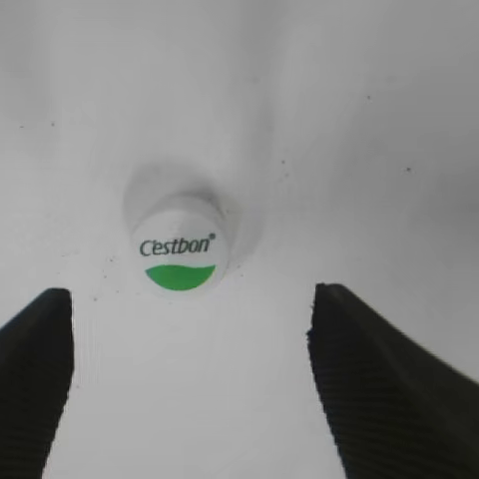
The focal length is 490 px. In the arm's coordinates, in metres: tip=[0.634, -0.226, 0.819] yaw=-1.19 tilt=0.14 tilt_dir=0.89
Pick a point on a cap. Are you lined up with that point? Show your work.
Cap: at (178, 252)
Spot straight below the gripper: (197, 296)
Error right in the image ≈ -0.006 m
Error up in the image ≈ 0.013 m
Image right, in the arm's axes = (cos(yaw), sin(yaw)) = (cos(-1.19), sin(-1.19)) = (0.372, -0.928)
Image up, in the arm's axes = (-sin(yaw), cos(yaw)) = (0.928, 0.372)
Move = error right × image right + error up × image up = -0.006 × (0.372, -0.928) + 0.013 × (0.928, 0.372) = (0.010, 0.010) m
Goal = tip + move = (0.634, -0.226) + (0.010, 0.010) = (0.644, -0.216) m
Length of the move = √(0.010² + 0.010²) = 0.014 m
Lined up (within 0.02 m)? 0.014 < 0.02, so yes
